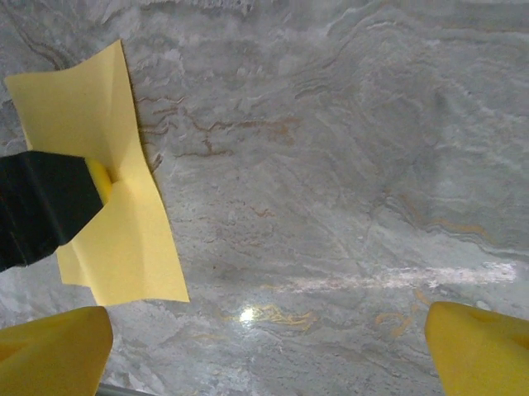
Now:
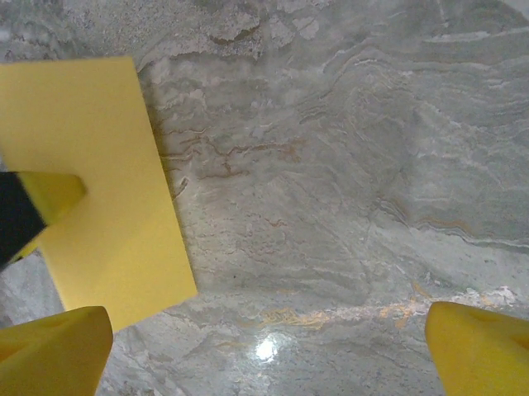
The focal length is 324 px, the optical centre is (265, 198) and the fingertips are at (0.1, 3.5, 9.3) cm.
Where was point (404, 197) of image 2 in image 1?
[415, 194]
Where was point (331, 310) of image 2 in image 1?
[320, 311]
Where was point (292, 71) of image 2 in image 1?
[288, 32]
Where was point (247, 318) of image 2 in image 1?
[227, 311]
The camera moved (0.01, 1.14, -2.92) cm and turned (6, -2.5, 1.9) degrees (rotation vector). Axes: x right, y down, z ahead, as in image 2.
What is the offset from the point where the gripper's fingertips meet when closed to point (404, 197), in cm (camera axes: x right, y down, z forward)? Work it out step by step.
Match in image 1: (415, 194)
Lens distortion: small
Without the rotation = (415, 194) rotated by (-6, 2.5, -1.9) degrees = (433, 223)
Disparity in x = 433 - 404 = 29 px
Pixels from centre = 433 - 265 = 168 px
Depth = (focal length * move right - pixels from centre * move ahead) / disparity = (324 * 0.01 - 168 * (-2.92)) / 29 = (3.24 - (-490.56)) / 29 = 493.8 / 29 = 17.0 cm
Right of the camera = (x - centre x) * depth / focal length = (404 - 265) * 17.0 / 324 = 7.3 cm
Down from the camera = (y - centre y) * depth / focal length = (197 - 198) * 17.0 / 324 = -0.1 cm
From the fingertips = (right, down, depth) - fingertips = (7.3, -0.1, 17.0) - (0.1, 3.5, 9.3) = (7.2, -3.6, 7.7) cm
Is that point where the fingertips would close? no
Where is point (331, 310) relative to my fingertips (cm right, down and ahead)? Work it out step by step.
Match in image 1: (320, 311)
Lens distortion: small
Without the rotation = (320, 311) rotated by (-6, 2.5, -1.9) degrees = (342, 350)
Disparity in y = 350 - 310 = 40 px
Pixels from centre = 350 - 198 = 152 px
Depth = (focal length * move down - pixels from centre * move ahead) / disparity = (324 * 1.14 - 152 * (-2.92)) / 40 = (369.36 - (-443.84)) / 40 = 813.2 / 40 = 20.3 cm
Right of the camera = (x - centre x) * depth / focal length = (331 - 265) * 20.3 / 324 = 4.1 cm
Down from the camera = (y - centre y) * depth / focal length = (310 - 198) * 20.3 / 324 = 7.0 cm
From the fingertips = (right, down, depth) - fingertips = (4.1, 7.0, 20.3) - (0.1, 3.5, 9.3) = (4.0, 3.5, 11.0) cm
Is that point where the fingertips would close? no
